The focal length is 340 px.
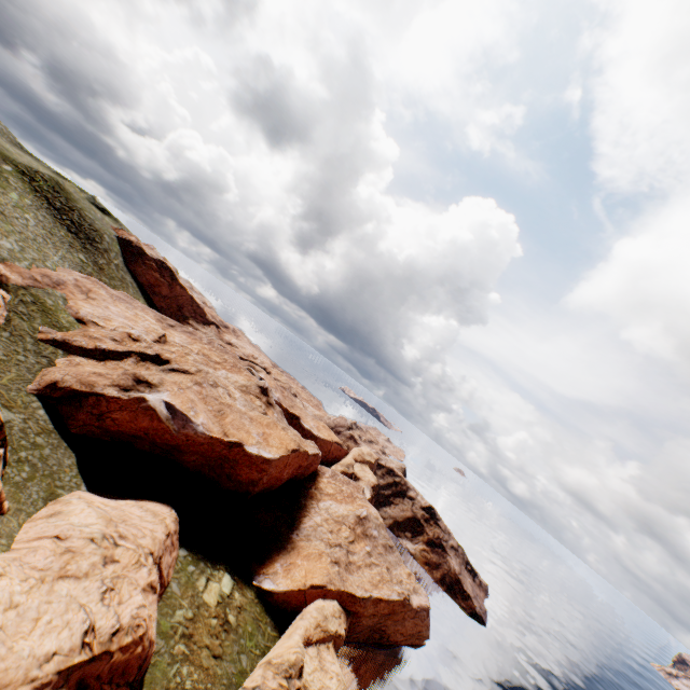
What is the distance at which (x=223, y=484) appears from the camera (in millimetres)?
40875

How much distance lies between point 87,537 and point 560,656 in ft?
347

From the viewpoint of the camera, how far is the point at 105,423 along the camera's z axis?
96.6 feet

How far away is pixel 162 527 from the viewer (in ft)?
85.8

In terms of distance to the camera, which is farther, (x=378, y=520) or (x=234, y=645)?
(x=378, y=520)

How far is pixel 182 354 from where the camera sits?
45.5 meters

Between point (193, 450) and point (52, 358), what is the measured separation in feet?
50.2

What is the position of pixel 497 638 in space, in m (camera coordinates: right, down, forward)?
(28.74, 55.35, 65.00)

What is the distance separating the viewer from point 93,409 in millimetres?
29500

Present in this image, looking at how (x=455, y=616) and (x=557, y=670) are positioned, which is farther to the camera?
(x=557, y=670)

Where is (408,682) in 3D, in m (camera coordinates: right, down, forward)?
(7.23, 38.73, 39.53)

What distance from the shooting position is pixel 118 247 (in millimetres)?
64062

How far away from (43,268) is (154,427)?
25.5 metres

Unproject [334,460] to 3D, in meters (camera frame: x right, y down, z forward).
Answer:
(-2.25, 25.45, 75.75)

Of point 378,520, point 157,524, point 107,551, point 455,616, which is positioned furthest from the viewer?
point 455,616

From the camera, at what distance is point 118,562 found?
2047 cm

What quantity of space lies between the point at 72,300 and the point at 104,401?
18647 millimetres

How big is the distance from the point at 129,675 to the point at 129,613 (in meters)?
2.63

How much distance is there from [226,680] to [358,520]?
27.6 m

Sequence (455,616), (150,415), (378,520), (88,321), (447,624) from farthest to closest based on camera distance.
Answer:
1. (455,616)
2. (447,624)
3. (378,520)
4. (88,321)
5. (150,415)

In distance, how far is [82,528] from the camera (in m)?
20.5

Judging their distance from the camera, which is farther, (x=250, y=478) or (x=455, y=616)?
(x=455, y=616)

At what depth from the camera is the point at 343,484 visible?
5975 centimetres
